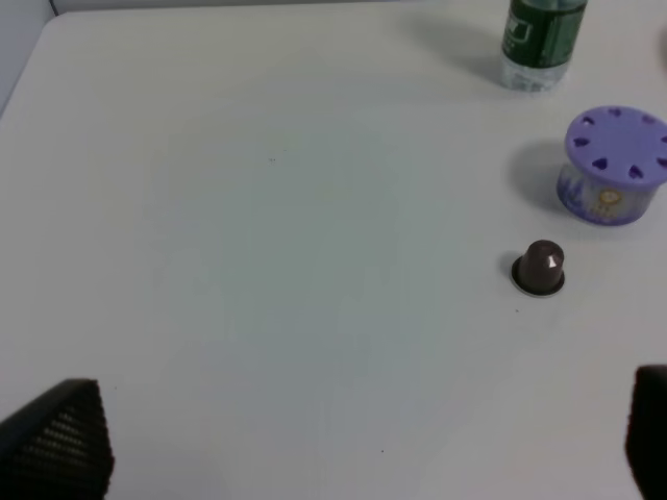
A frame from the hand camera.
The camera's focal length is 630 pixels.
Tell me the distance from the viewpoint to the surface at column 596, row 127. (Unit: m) 0.448 meters
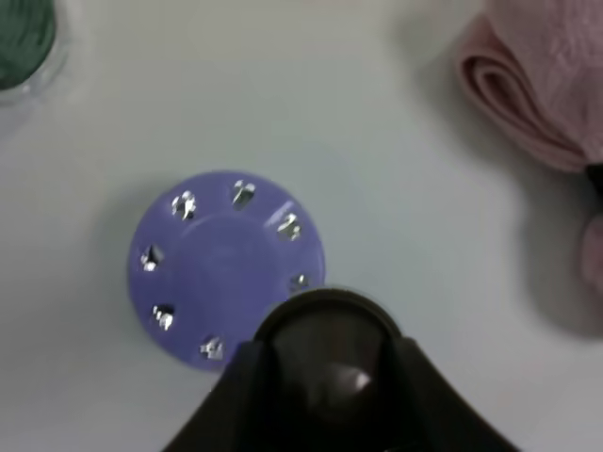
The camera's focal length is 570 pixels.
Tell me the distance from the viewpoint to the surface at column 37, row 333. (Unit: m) 0.263 meters
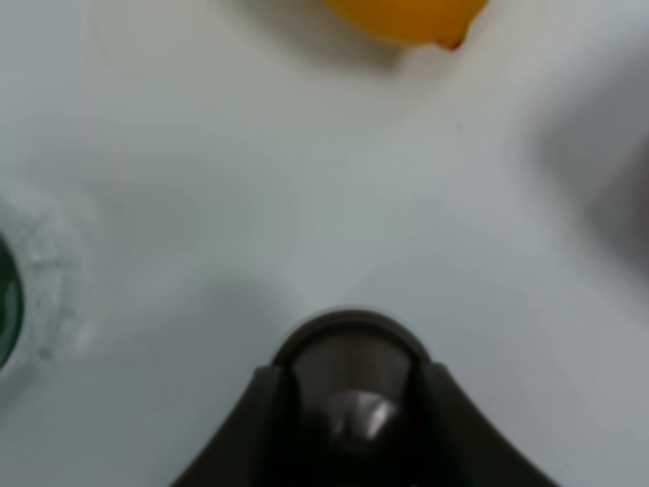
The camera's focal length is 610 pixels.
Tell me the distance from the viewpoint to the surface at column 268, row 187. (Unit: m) 0.183 meters
